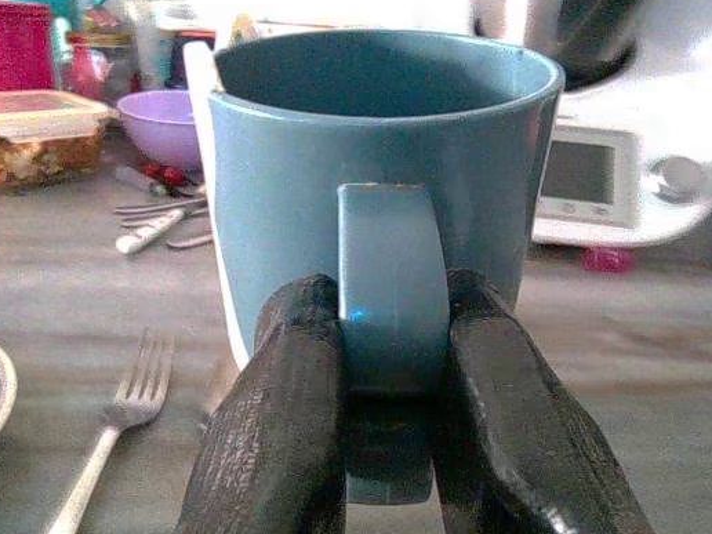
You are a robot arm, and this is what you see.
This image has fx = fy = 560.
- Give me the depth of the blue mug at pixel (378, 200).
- Around 87 mm
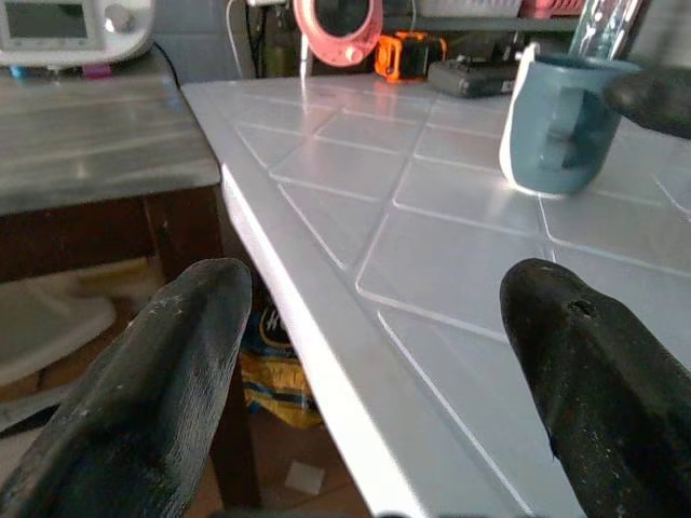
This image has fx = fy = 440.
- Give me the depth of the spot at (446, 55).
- Around 647 mm
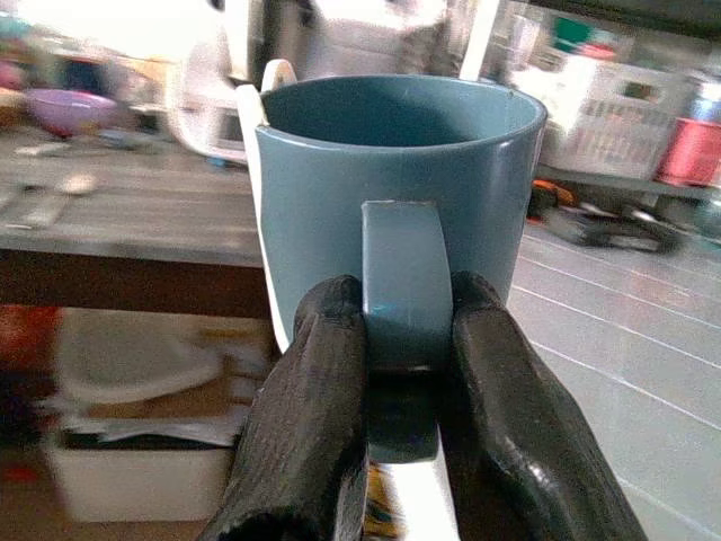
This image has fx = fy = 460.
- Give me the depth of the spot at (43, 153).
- Around 696 mm
